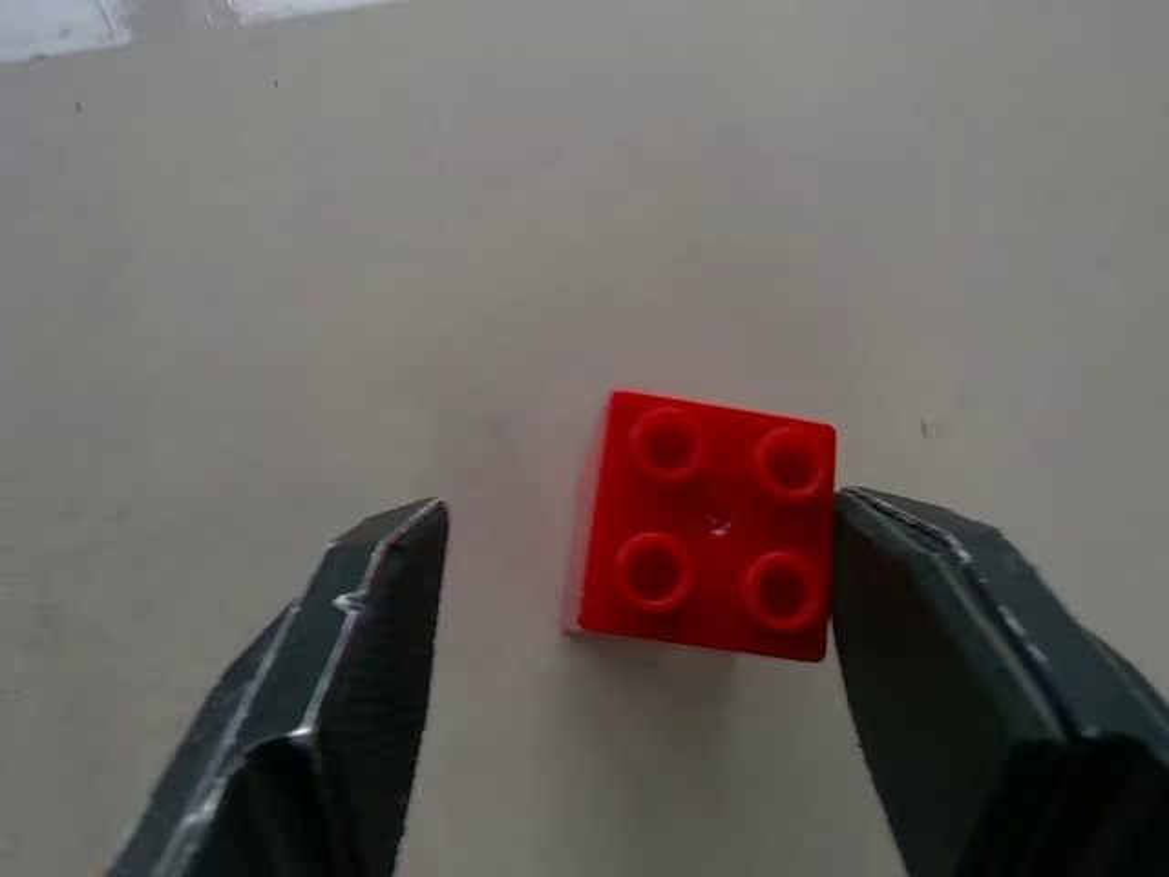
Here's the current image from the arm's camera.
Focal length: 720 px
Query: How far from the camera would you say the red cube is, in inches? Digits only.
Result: 3.6
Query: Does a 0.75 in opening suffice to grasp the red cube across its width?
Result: No
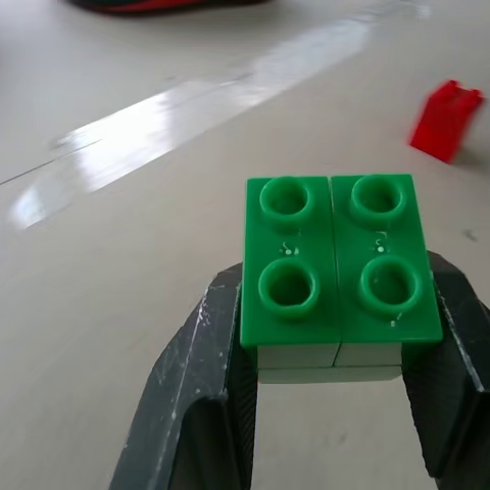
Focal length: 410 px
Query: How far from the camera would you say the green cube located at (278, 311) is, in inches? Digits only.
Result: 2.6
